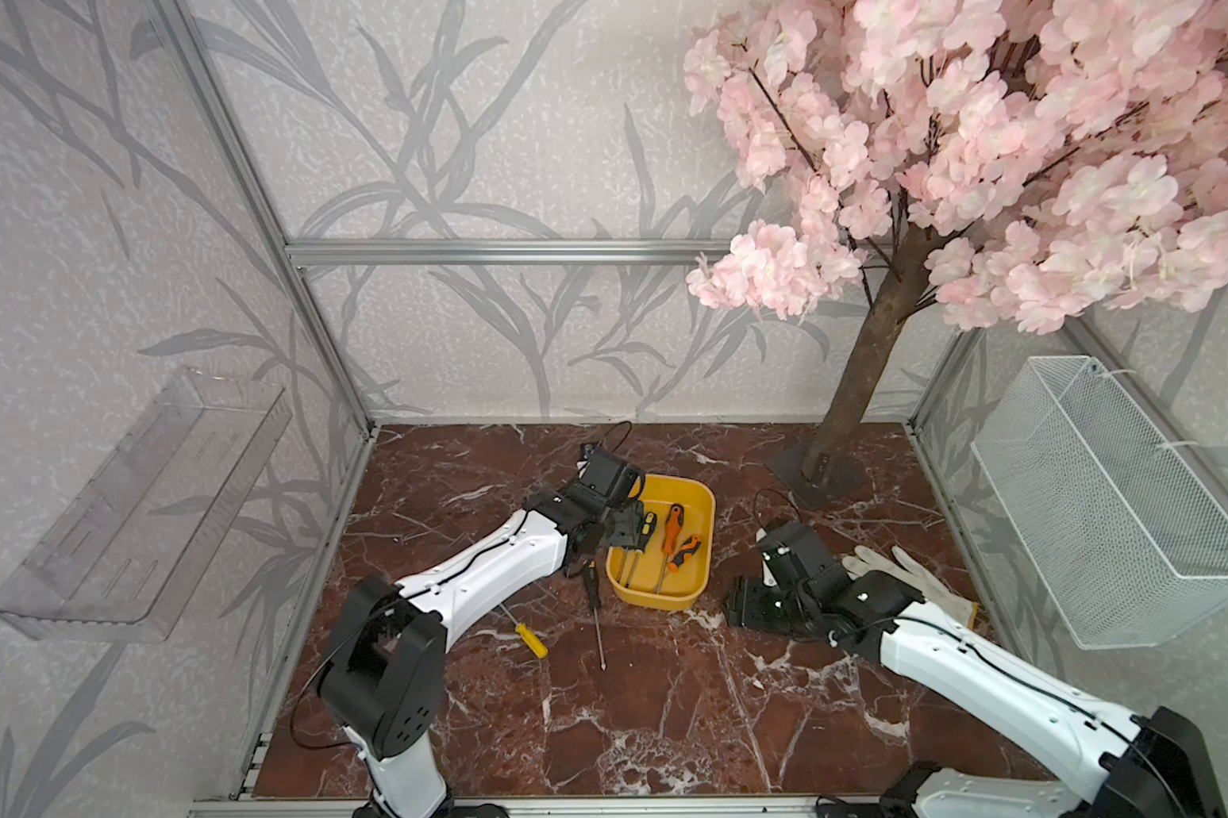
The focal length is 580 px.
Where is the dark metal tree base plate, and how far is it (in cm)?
(852, 483), 112.6 cm
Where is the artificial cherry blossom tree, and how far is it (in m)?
(1043, 163), 0.566 m
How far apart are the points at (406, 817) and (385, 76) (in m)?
0.914
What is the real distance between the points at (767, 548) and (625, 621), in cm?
37.4
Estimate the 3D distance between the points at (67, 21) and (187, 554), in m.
0.565
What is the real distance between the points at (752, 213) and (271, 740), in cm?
107.0
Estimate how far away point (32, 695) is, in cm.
57.3
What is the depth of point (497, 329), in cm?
110.2
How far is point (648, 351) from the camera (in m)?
1.145
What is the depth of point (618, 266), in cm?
100.5
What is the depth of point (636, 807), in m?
0.783
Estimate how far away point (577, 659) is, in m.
0.905
